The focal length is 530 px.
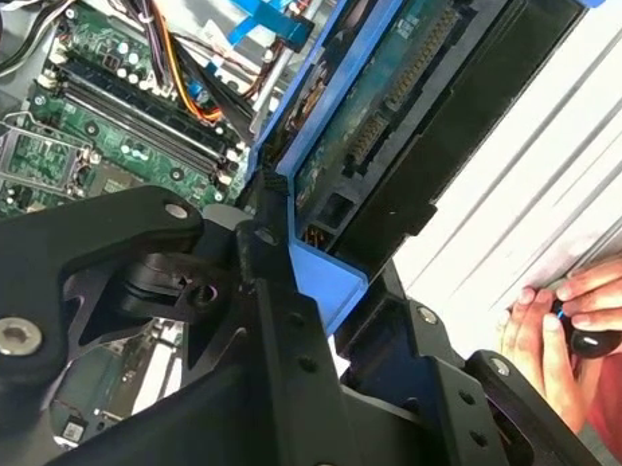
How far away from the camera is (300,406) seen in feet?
0.24

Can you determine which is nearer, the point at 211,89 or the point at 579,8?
the point at 579,8

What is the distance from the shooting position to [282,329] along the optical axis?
88 mm

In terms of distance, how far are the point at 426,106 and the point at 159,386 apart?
0.43 m

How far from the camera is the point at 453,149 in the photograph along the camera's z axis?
0.371 feet

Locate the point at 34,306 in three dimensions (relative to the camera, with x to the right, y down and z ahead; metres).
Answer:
(-0.039, 0.010, 0.072)

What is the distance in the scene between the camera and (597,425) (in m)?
0.79

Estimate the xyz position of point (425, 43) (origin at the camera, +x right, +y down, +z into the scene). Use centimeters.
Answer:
(2.2, -3.7, 10.8)

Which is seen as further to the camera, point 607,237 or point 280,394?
point 607,237

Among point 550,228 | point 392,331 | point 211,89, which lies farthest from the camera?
point 550,228

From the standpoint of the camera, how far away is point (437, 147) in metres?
0.11

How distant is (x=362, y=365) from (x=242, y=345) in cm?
5.0

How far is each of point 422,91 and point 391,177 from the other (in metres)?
0.02

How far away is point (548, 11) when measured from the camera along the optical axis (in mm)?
98

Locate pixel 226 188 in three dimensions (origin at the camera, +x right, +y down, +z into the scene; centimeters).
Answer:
(-6.9, -3.6, 43.4)

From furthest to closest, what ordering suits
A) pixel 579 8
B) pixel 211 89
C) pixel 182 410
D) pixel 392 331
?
1. pixel 211 89
2. pixel 392 331
3. pixel 579 8
4. pixel 182 410

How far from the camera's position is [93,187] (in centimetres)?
44.3

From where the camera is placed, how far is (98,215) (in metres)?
0.10

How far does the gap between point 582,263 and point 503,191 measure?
0.11 metres

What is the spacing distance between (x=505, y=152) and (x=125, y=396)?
38.2cm

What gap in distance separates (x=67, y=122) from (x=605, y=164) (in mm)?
447

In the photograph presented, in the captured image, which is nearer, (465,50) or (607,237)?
(465,50)

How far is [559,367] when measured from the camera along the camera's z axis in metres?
0.48
